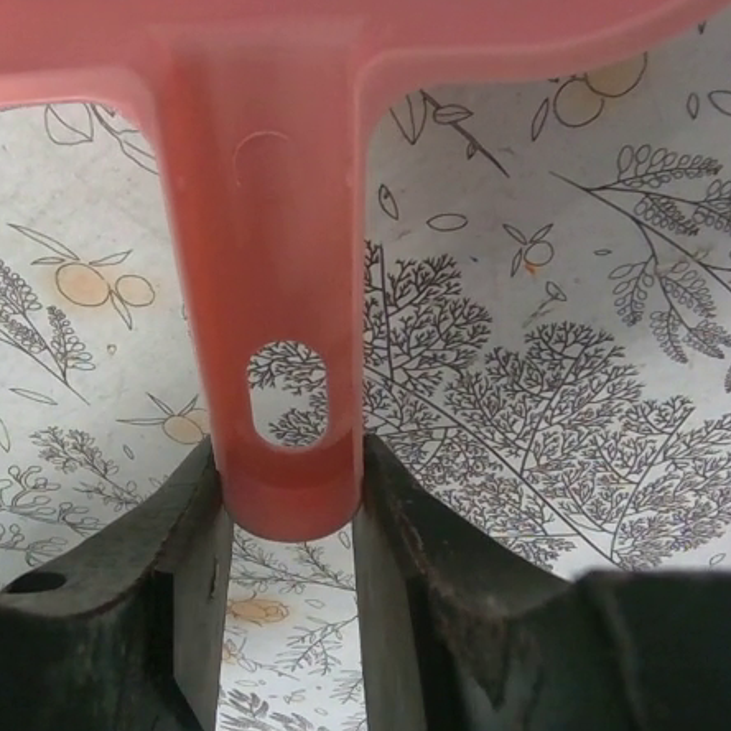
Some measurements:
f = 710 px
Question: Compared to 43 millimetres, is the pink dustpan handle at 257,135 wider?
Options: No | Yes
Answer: No

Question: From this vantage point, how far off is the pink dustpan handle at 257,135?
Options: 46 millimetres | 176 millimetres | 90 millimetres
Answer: 90 millimetres

